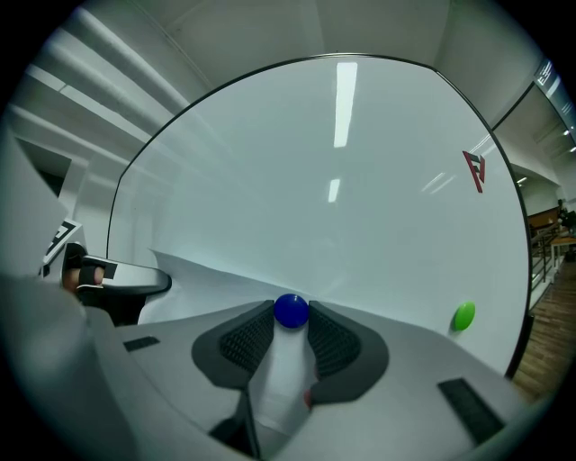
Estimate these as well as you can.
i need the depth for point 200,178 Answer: roughly 15.3 centimeters
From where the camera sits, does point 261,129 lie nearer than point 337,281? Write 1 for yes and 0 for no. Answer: 0
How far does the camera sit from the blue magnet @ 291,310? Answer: roughly 10.0 centimeters
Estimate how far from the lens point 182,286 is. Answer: roughly 13.4 centimeters
